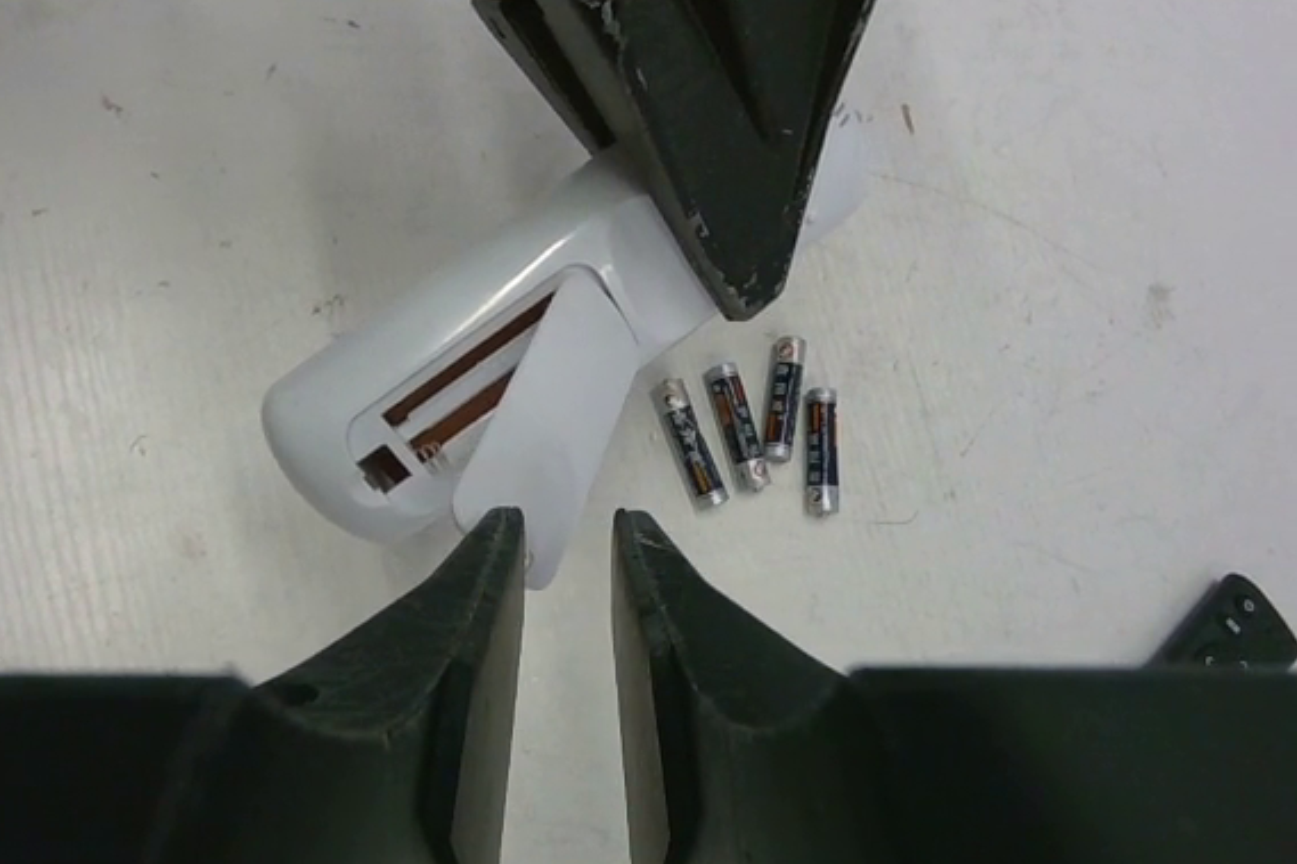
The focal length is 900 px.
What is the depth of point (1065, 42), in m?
0.375
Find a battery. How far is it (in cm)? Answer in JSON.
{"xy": [721, 381], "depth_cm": 29.5}
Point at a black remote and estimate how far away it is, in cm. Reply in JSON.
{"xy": [1234, 628], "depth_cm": 32.0}
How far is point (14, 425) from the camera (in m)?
0.245
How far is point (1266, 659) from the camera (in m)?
0.321
